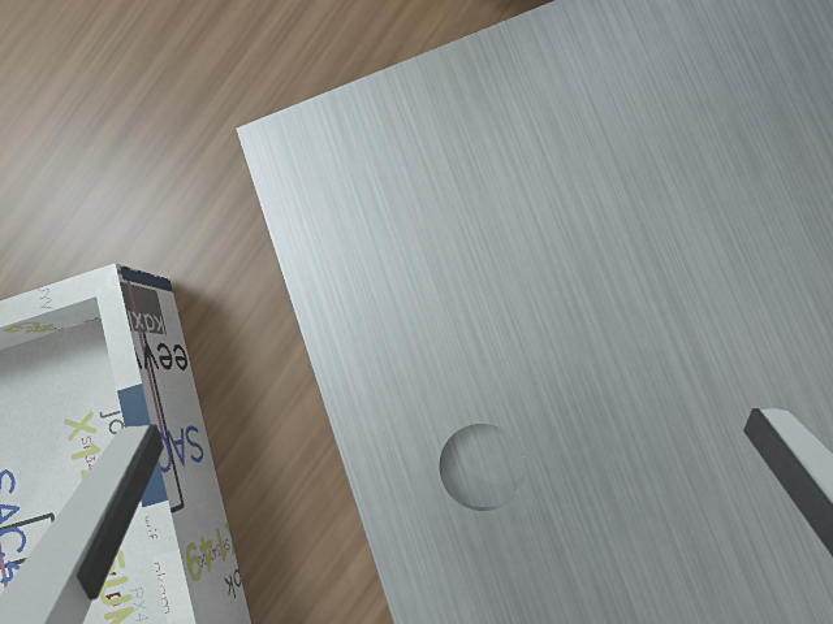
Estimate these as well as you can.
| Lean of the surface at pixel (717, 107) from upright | 90 deg |
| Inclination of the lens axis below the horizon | 81 deg |
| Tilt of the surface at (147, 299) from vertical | 0 deg |
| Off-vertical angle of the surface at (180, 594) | 90 deg |
